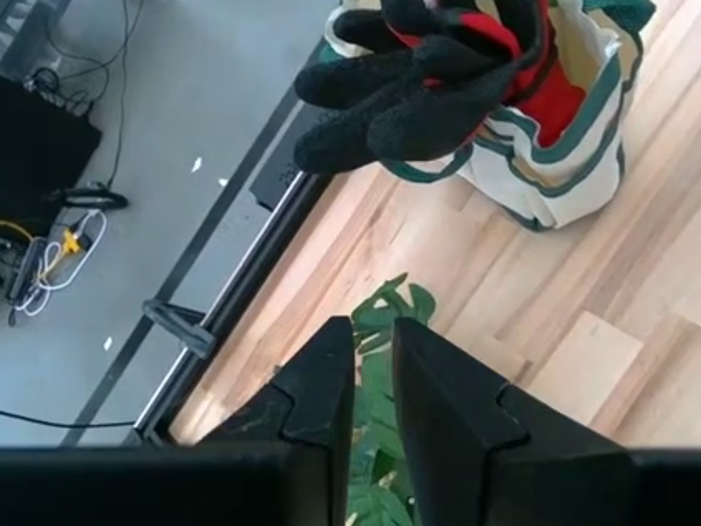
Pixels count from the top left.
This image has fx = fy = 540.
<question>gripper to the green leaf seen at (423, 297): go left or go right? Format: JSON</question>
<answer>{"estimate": "right"}</answer>
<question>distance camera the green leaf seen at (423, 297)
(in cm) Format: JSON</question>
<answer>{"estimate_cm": 33.4}</answer>
